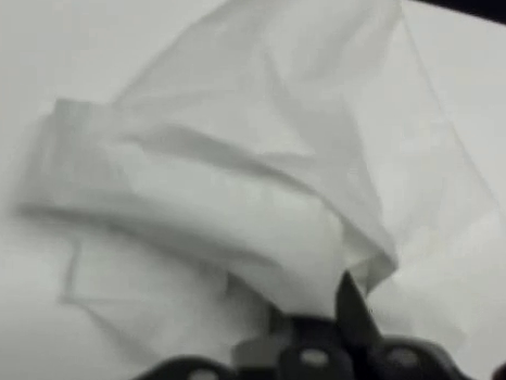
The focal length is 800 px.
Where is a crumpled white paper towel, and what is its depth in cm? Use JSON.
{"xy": [245, 135], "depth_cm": 15.8}
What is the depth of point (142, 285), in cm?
16.9
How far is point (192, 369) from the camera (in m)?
0.121
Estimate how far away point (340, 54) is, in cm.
17.2
